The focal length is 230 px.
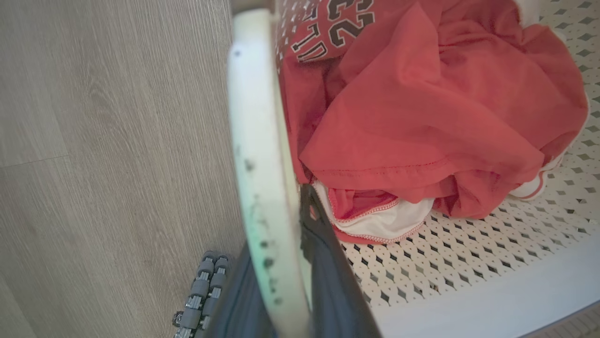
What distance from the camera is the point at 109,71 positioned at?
0.336 meters

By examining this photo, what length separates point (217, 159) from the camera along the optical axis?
1.272 ft

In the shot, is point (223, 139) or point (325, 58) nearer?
point (325, 58)

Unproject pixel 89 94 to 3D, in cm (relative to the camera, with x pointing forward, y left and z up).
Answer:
(33.6, 31.7, 10.1)

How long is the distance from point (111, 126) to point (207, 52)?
0.190 meters

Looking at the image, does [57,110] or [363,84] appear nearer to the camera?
[363,84]

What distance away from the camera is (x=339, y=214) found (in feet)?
0.585

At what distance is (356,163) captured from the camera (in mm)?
158

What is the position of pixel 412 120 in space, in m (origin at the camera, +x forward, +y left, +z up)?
(0.133, -0.066, 0.023)

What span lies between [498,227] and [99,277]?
575 mm

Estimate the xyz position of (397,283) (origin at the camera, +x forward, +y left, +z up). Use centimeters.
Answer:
(15.5, -6.8, -8.5)

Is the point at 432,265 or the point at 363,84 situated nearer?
the point at 363,84

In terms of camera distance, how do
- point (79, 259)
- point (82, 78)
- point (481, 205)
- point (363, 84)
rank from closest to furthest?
1. point (363, 84)
2. point (481, 205)
3. point (82, 78)
4. point (79, 259)

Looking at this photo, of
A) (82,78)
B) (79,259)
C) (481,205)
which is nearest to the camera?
(481,205)

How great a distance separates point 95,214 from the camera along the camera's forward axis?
0.368 metres

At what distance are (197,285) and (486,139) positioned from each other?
0.348 m

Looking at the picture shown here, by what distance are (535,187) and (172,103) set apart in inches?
17.87

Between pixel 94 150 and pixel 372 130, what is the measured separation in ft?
1.386

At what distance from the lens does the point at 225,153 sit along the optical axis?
15.28 inches

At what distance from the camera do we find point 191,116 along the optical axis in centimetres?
36.8

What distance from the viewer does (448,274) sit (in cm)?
15.7

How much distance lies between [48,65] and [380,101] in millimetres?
471

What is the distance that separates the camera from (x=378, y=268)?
167mm
